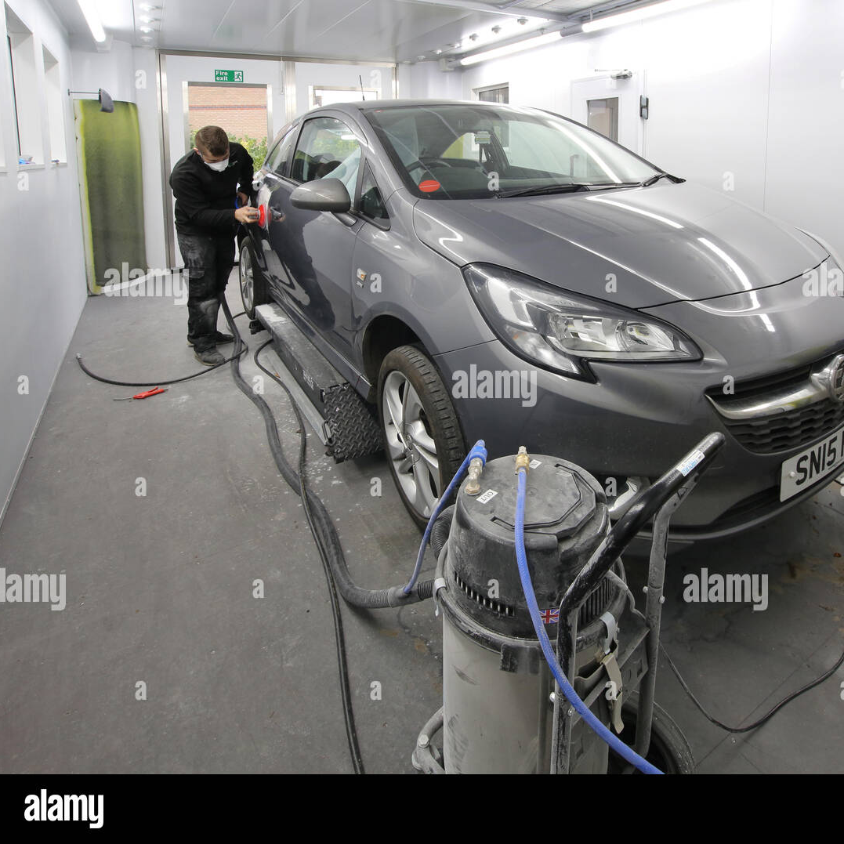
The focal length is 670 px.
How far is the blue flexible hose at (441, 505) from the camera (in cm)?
132.0
